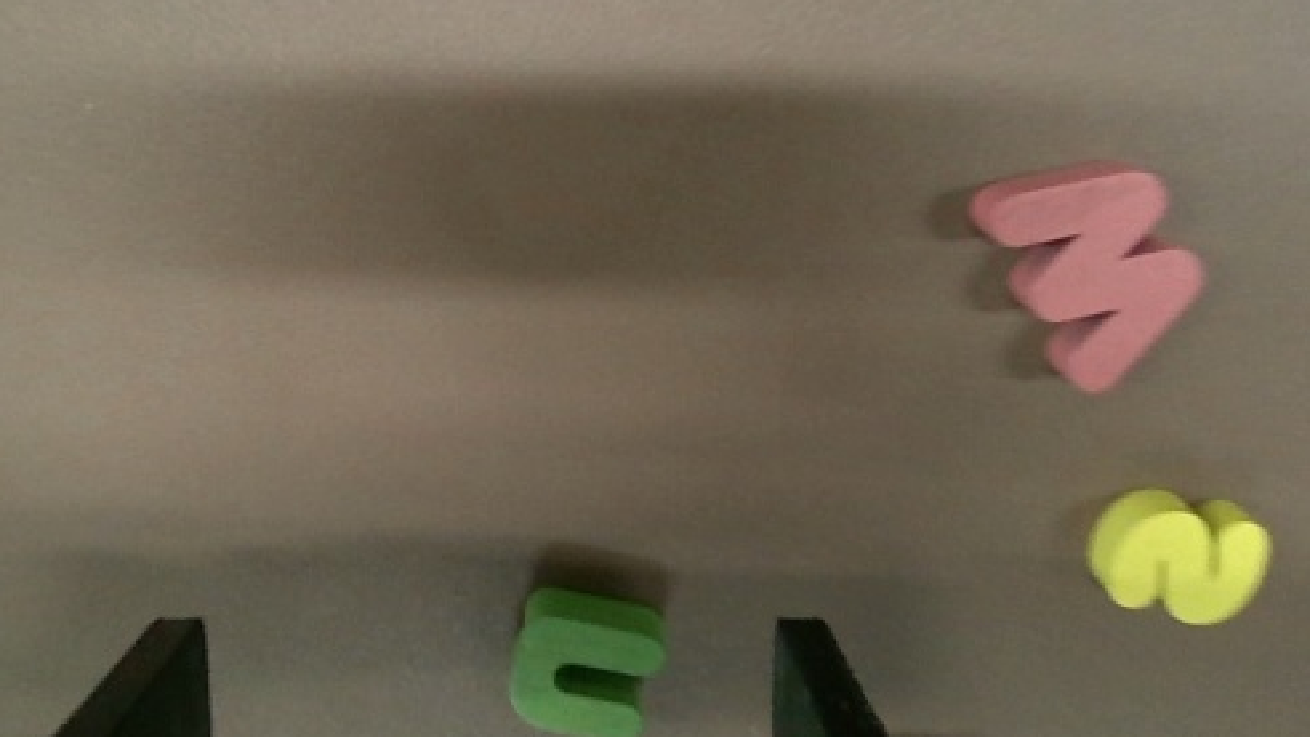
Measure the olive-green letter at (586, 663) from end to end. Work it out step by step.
True span: about 2.5 cm
Edges: (570, 734), (603, 594)
Span in pixels = sqrt((603 - 570)^2 + (734 - 594)^2) = 144 px
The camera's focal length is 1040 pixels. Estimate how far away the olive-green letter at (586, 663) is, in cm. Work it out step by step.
Depth = focal length * true span / span in pixels = 1040 * 2.5 / 144 = 18.1 cm
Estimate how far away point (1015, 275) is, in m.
0.158
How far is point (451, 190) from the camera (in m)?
0.155
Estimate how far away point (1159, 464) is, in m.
0.168
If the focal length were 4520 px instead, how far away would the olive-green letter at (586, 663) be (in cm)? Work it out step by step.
Depth = focal length * true span / span in pixels = 4520 * 2.5 / 144 = 78.5 cm
